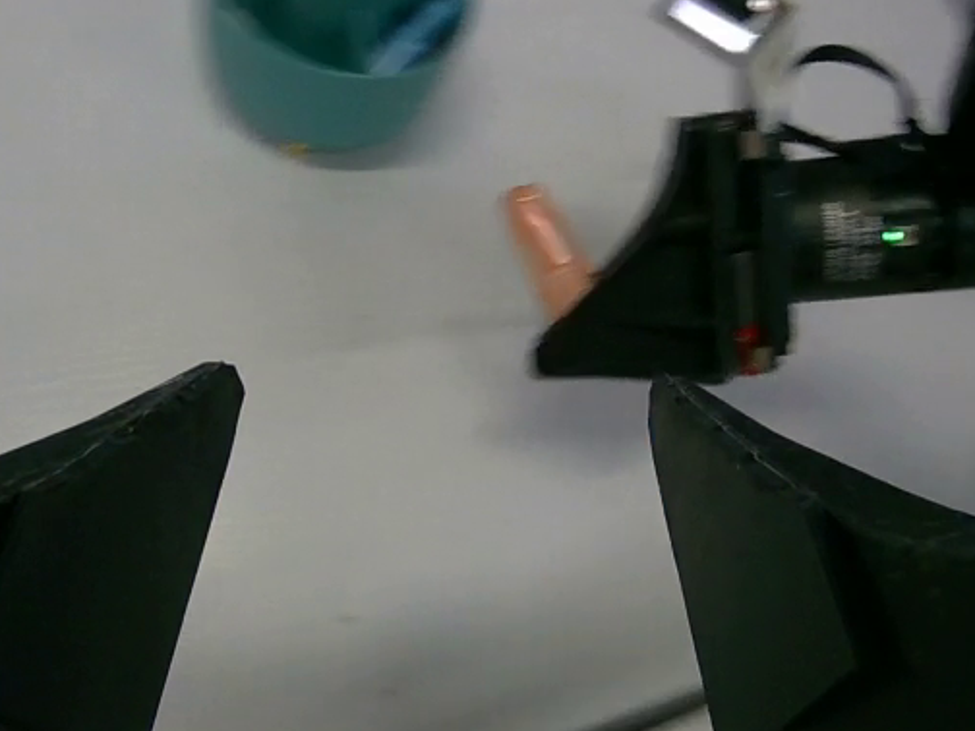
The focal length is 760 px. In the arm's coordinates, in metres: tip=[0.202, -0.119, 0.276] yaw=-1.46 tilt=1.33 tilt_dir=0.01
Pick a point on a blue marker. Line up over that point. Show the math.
Blue marker: pixel (416, 37)
Spot straight below the gripper: (269, 542)
Offset right in the picture ≈ 0.042 m
Offset up in the picture ≈ 0.266 m
Picture right, in the arm's axes = (cos(yaw), sin(yaw)) = (cos(-1.46), sin(-1.46)) = (0.111, -0.994)
Picture up, in the arm's axes = (-sin(yaw), cos(yaw)) = (0.994, 0.111)
Move = offset right · picture right + offset up · picture up = 0.042 · (0.111, -0.994) + 0.266 · (0.994, 0.111) = (0.269, -0.012) m
Target = tip + move = (0.202, -0.119) + (0.269, -0.012) = (0.471, -0.131) m
Length of the move = √(0.269² + (-0.012)²) = 0.269 m
Lined up already (within 0.02 m)? 0.269 ≥ 0.02, so no
